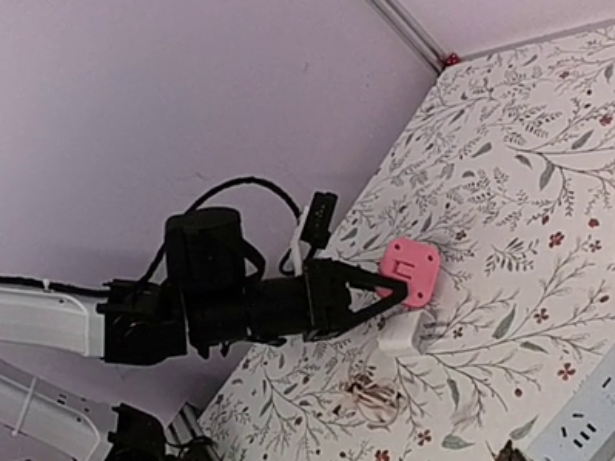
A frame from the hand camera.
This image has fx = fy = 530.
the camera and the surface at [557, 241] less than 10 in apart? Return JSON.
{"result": false}
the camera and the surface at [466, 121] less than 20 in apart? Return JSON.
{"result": false}
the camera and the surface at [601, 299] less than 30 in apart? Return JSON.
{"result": true}
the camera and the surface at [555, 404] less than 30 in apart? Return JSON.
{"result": true}
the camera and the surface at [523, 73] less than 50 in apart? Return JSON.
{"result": true}
